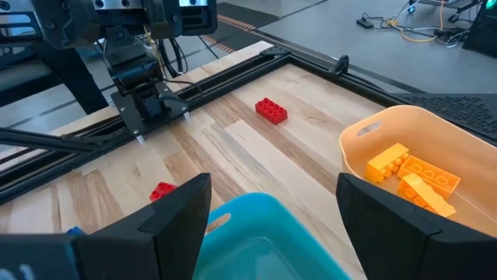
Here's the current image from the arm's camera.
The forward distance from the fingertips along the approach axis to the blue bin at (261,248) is 151 mm.
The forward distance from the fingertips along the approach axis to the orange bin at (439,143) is 225 mm.
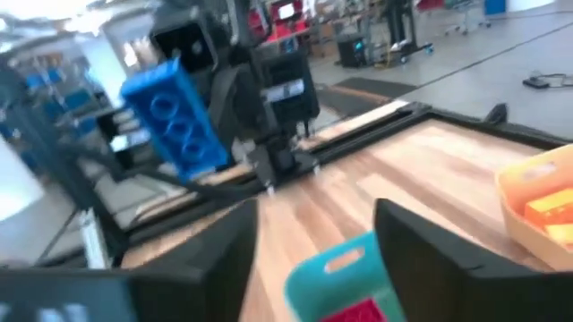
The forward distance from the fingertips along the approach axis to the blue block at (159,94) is 47 mm.
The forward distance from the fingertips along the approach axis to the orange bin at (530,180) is 215 mm.
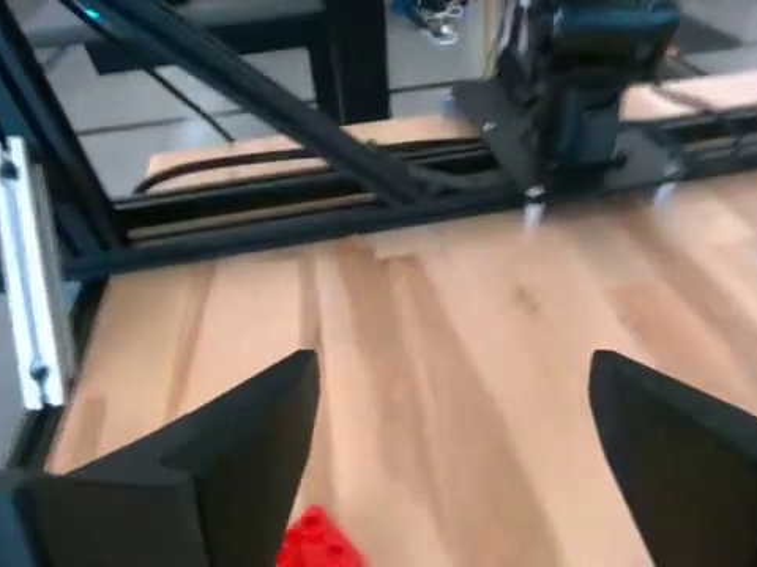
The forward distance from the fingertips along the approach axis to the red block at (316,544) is 57 mm.
